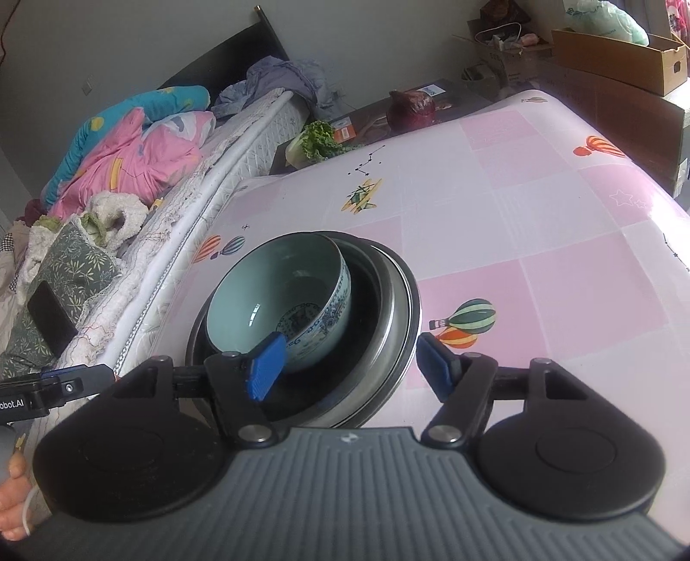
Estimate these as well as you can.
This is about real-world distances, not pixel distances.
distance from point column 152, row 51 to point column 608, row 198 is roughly 2.343 m
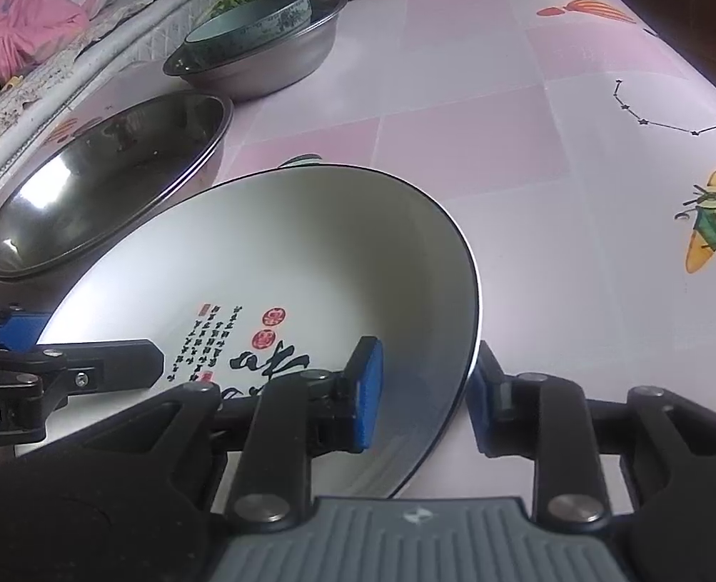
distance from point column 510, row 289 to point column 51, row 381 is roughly 0.171 m
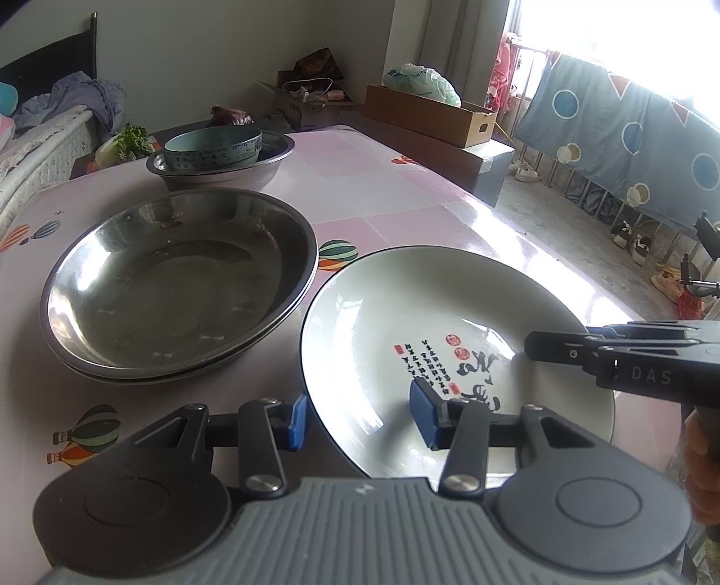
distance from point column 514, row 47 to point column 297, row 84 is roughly 1.778 m
